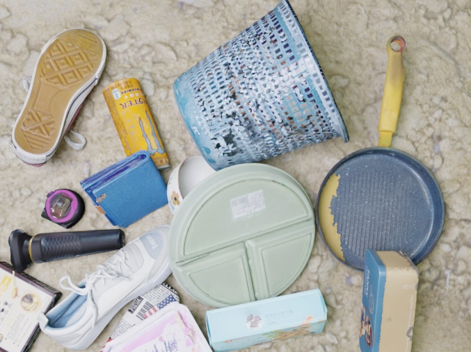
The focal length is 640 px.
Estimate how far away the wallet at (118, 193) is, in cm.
92.4
